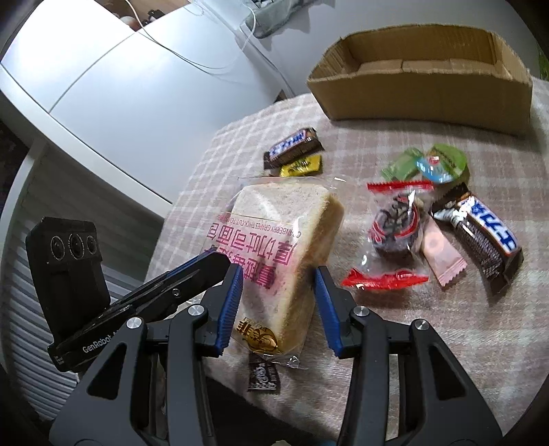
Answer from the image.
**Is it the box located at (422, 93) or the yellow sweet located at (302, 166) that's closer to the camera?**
box

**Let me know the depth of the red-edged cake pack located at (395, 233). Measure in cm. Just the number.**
11.1

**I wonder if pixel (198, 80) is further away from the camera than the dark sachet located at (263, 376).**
yes

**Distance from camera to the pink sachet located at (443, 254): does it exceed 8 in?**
no

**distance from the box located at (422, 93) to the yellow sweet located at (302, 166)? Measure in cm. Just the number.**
15.1

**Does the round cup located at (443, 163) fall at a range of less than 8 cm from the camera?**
no

